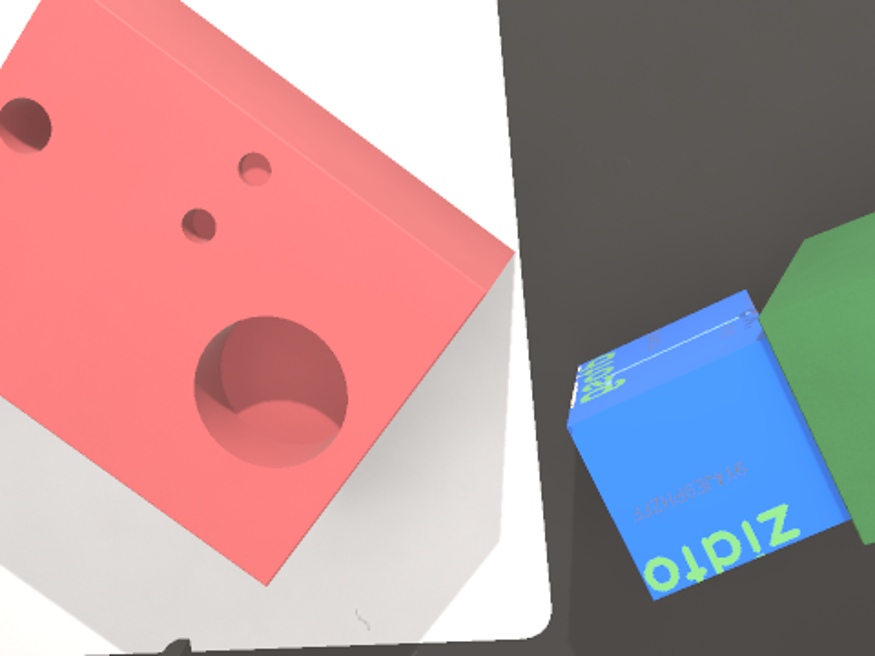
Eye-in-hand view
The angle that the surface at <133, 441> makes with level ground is 0°.
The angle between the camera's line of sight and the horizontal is 74°.
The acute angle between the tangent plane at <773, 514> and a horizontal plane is 0°.
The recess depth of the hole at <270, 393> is 20 millimetres.
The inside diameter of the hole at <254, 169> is 9 millimetres.
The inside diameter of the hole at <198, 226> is 9 millimetres.
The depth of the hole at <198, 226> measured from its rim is 8 millimetres.
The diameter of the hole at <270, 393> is 42 millimetres.
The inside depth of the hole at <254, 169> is 3 millimetres.
